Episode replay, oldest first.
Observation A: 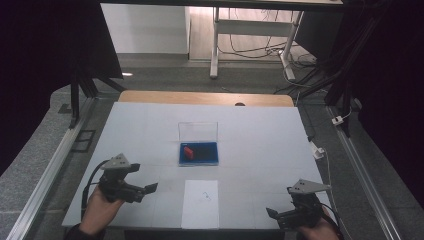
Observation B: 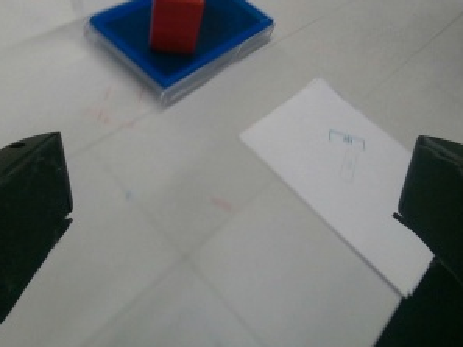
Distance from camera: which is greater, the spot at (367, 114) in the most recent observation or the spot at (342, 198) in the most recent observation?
the spot at (367, 114) in the most recent observation
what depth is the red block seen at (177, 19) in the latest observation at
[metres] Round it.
about 0.23 m
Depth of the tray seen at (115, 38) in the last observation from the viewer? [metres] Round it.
about 0.24 m
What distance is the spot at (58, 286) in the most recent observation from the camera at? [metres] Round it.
about 0.16 m
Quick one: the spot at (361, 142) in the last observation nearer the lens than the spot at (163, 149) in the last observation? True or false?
false
